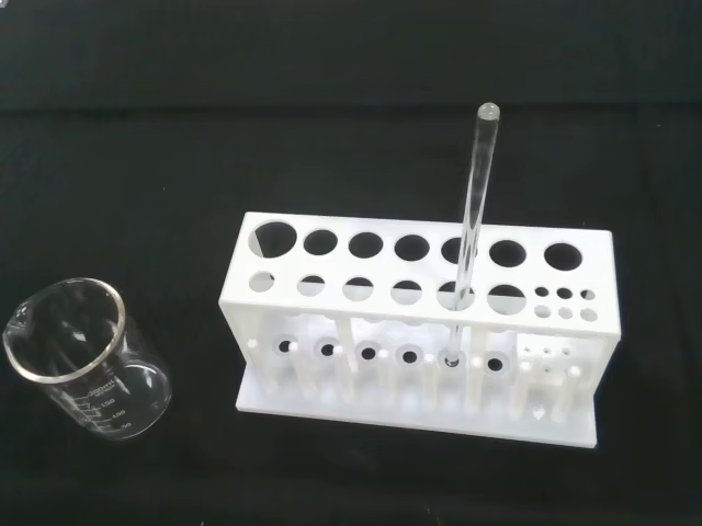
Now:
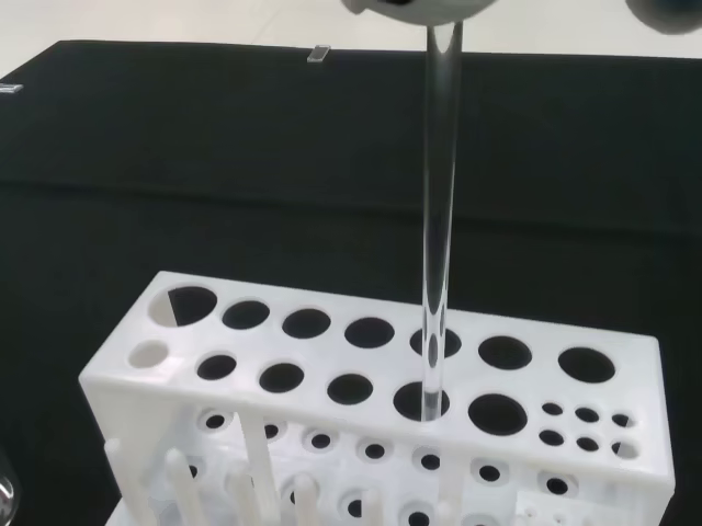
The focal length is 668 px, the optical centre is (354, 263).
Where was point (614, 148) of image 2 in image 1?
[582, 15]
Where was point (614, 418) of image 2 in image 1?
[582, 293]
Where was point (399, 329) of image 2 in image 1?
[433, 243]
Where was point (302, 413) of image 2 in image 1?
[378, 314]
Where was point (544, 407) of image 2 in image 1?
[536, 290]
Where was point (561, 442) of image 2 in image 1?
[548, 314]
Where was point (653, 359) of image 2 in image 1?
[608, 248]
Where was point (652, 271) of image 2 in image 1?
[612, 141]
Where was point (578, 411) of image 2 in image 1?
[558, 291]
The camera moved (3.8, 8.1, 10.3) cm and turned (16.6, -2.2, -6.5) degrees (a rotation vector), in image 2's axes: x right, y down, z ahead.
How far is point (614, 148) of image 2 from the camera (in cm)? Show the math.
In image 1: (582, 15)
Lens distortion: small
Without the rotation = (582, 15) rotated by (-16.6, 2.2, 6.5) degrees = (612, 244)
Parallax in y = 244 - 148 = 96 px
Pixels from centre = 244 - 263 = -19 px
Depth = (focal length × move down - pixels from centre × move ahead) / parallax = (668 × 8.1 - (-19) × 10.3) / 96 = (5410.8 - (-195.7)) / 96 = 5606.5 / 96 = 58.4 cm
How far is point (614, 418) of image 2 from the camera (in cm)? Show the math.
In image 1: (582, 293)
Lens distortion: small
Without the rotation = (582, 293) rotated by (-16.6, 2.2, 6.5) degrees = (610, 527)
Parallax in y = 527 - 418 = 109 px
Pixels from centre = 527 - 263 = 264 px
Depth = (focal length × move down - pixels from centre × move ahead) / parallax = (668 × 8.1 - 264 × 10.3) / 109 = (5410.8 - 2719.2) / 109 = 2691.6 / 109 = 24.7 cm
